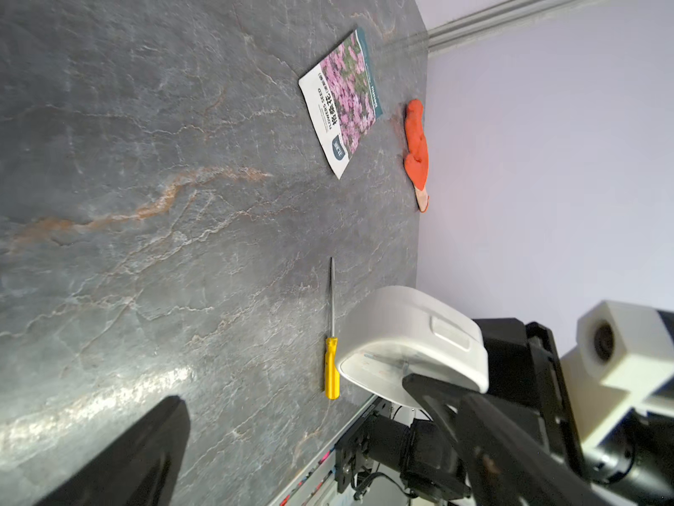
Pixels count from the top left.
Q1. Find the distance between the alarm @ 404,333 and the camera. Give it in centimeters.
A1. 15.1 centimeters

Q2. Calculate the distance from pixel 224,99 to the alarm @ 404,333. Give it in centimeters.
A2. 20.0 centimeters

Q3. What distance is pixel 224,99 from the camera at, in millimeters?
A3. 209 millimeters

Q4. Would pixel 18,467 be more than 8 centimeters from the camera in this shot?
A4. yes

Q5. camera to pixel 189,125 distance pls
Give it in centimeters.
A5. 18.7 centimeters

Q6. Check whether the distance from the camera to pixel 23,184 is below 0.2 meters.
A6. yes

